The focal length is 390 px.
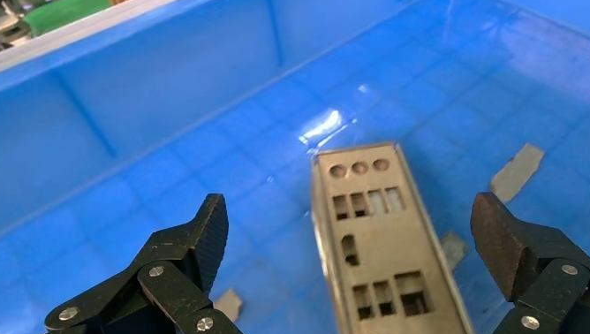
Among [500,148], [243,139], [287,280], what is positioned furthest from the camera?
[243,139]

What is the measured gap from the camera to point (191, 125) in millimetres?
269

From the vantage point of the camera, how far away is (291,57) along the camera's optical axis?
0.945 ft

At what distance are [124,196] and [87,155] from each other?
0.106ft

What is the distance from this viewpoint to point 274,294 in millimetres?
190

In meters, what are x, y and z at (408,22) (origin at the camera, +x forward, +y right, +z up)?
(0.319, 0.095, 0.121)

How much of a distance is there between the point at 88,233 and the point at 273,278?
113mm

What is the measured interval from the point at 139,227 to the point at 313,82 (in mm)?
154

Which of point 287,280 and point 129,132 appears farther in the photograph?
point 129,132

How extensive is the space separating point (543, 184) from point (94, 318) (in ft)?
0.736

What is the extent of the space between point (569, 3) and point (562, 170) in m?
0.151

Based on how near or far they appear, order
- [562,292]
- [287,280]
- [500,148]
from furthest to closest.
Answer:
[500,148], [287,280], [562,292]

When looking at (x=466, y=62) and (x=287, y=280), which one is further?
(x=466, y=62)

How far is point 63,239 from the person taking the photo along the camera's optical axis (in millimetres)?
227

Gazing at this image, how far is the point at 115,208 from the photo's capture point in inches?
9.31

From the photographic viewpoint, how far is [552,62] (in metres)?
0.268

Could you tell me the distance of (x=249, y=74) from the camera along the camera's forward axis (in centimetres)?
27.3

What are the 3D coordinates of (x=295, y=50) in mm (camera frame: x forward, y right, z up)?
(286, 1, 85)

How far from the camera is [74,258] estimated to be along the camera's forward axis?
0.218 m

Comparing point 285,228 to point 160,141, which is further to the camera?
point 160,141

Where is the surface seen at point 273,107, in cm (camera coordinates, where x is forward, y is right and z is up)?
(27.4, -1.5, 4.2)

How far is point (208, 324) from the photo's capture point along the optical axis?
88mm

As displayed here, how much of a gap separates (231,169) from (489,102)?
6.98 inches
